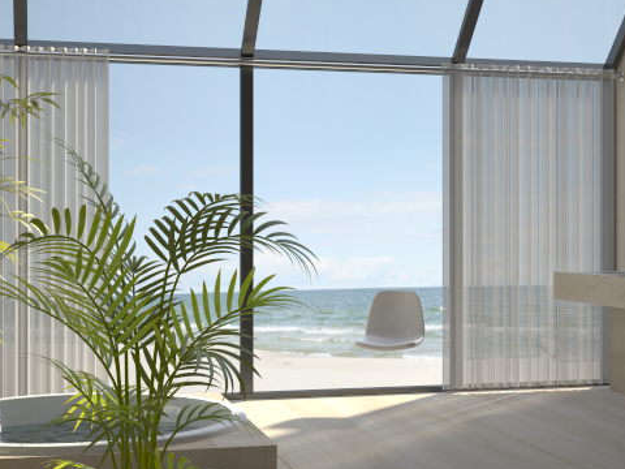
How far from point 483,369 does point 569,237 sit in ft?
3.40

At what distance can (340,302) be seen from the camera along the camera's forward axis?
17573 mm

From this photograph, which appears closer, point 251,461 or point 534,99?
point 251,461

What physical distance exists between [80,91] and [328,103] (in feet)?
35.9

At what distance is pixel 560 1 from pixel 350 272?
17.2ft

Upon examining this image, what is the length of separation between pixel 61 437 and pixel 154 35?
479 inches

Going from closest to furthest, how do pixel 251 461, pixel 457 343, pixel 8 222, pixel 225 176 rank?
pixel 251 461
pixel 8 222
pixel 457 343
pixel 225 176

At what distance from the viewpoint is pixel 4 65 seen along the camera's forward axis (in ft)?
21.9

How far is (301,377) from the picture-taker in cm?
1754

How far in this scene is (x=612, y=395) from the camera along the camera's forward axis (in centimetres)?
721

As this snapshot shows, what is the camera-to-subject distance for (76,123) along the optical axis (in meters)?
6.77

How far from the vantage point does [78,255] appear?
297 cm

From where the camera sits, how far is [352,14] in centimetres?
1756

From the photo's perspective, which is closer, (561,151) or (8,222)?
(8,222)

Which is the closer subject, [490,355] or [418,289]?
[490,355]

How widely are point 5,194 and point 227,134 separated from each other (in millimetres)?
10792

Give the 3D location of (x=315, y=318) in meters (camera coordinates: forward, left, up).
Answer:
(17.56, -0.05, -1.28)

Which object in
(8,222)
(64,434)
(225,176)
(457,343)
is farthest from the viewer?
(225,176)

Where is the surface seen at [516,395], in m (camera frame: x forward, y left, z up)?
(7.23, -1.29, -1.01)

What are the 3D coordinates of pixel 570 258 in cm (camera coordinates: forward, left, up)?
(750, -169, -16)

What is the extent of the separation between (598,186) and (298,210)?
10.2 metres

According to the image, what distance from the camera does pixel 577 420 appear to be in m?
6.27

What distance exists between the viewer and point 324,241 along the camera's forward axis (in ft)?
57.6
